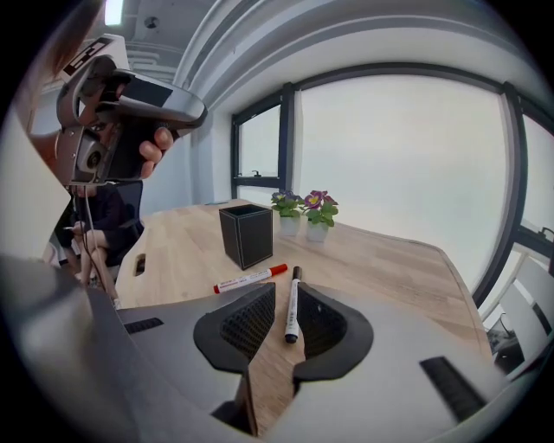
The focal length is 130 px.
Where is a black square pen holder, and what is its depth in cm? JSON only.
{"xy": [247, 236], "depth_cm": 24.4}
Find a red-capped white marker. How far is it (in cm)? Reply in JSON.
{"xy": [250, 279], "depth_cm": 21.7}
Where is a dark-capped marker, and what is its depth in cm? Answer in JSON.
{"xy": [292, 304], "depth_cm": 17.0}
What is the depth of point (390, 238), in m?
0.414
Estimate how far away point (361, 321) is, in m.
0.048
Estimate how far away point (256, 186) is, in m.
1.402
